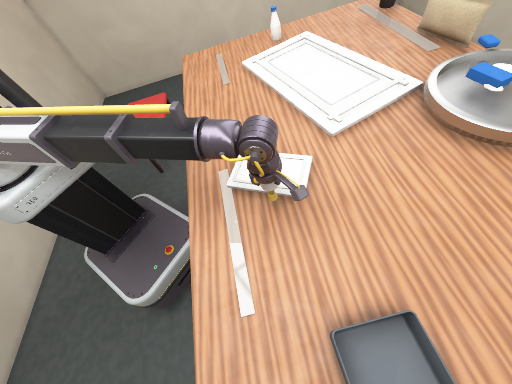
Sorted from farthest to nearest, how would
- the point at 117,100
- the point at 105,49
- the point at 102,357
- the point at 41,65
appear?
the point at 117,100 > the point at 105,49 > the point at 41,65 > the point at 102,357

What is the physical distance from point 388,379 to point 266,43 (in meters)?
1.282

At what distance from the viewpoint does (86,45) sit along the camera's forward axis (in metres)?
2.290

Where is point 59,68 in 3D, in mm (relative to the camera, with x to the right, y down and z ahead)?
(-1922, -1208, 2136)

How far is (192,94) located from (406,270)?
3.175ft

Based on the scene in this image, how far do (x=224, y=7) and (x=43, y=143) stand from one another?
261.6 centimetres

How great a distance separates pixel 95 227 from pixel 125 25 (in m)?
2.285

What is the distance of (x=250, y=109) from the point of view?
0.814 m

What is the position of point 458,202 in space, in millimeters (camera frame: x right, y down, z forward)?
(449, 23, 485)

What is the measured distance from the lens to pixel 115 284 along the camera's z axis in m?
1.060

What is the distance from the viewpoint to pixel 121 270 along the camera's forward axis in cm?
109.5

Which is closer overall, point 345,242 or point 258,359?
point 258,359

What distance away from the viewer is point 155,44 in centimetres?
241.1

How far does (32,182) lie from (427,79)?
1191mm

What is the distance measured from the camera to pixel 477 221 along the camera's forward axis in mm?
456

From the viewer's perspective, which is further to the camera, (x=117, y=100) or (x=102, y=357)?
(x=117, y=100)

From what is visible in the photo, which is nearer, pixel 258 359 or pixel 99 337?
pixel 258 359

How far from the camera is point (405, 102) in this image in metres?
0.683

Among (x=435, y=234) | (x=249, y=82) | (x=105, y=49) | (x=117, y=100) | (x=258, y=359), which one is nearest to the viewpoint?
(x=258, y=359)

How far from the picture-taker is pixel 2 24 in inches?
66.59

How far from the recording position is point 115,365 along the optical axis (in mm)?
1092

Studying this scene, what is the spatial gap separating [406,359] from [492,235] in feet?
0.997

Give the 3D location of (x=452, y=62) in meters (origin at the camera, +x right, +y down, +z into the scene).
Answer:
(0.607, -0.400, 0.674)
